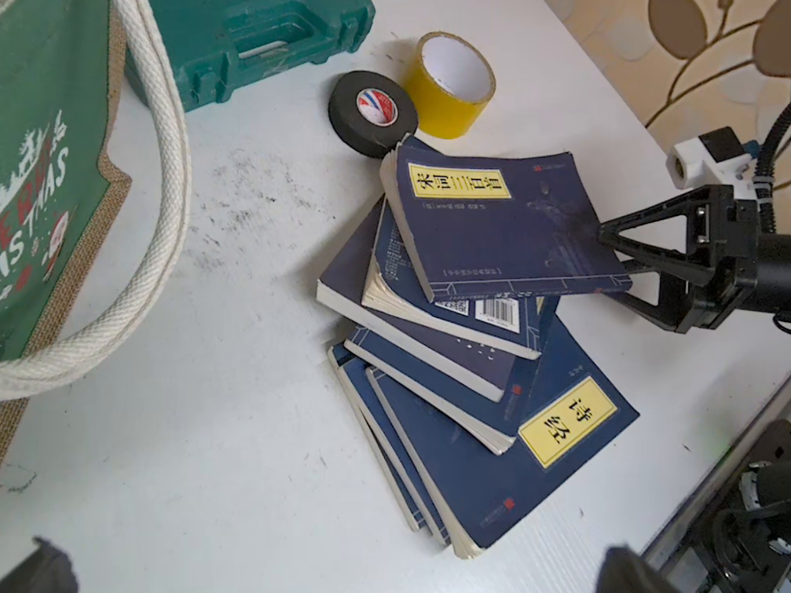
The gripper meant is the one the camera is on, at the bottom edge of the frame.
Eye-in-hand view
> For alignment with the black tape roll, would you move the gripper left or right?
right
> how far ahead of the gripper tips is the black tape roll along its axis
44.4 cm
